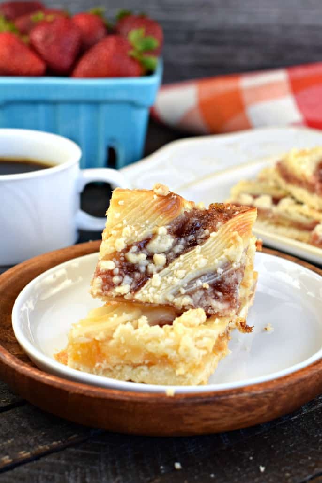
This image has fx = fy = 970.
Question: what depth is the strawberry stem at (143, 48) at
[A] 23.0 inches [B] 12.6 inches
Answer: [A] 23.0 inches

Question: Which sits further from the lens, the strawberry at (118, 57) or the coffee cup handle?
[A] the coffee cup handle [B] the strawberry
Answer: [B] the strawberry

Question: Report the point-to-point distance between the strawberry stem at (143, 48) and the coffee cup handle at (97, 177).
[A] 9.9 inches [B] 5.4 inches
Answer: [B] 5.4 inches

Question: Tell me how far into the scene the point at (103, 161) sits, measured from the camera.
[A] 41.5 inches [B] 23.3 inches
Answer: [B] 23.3 inches

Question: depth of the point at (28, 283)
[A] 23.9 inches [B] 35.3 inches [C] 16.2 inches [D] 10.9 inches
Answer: [C] 16.2 inches

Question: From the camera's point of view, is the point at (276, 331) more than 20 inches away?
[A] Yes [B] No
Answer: [B] No

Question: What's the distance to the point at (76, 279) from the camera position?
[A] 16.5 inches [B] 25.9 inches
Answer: [A] 16.5 inches

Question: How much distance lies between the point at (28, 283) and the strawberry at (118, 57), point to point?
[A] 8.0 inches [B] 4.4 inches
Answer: [A] 8.0 inches

